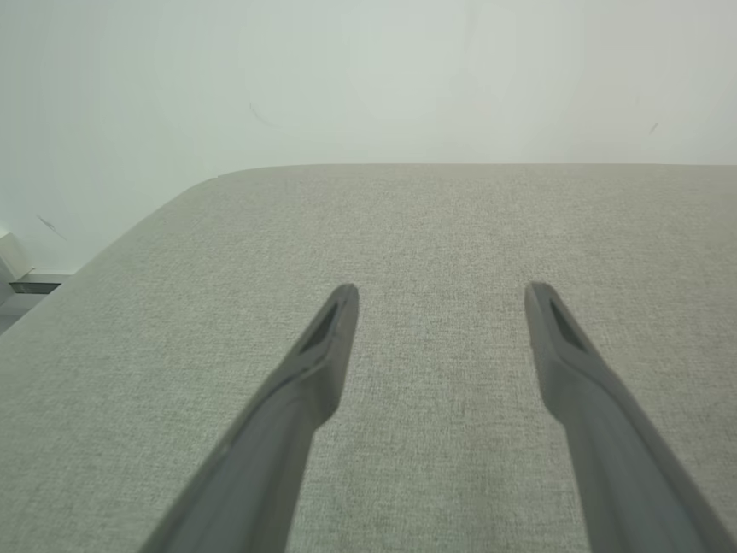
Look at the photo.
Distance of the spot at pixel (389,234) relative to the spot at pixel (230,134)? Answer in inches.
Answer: Straight line: 18.9 in.
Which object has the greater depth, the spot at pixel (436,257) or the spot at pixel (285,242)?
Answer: The spot at pixel (285,242) is the more distant one.
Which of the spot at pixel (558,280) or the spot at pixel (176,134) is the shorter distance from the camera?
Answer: Looks like the spot at pixel (558,280).
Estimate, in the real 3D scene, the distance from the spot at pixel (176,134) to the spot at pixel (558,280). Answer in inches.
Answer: 26.4 in
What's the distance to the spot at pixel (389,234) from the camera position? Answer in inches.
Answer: It's 12.7 in away.
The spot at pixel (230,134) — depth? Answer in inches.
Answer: Estimated at 27.4 in.
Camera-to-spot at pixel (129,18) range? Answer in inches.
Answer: Depth: 25.0 in.
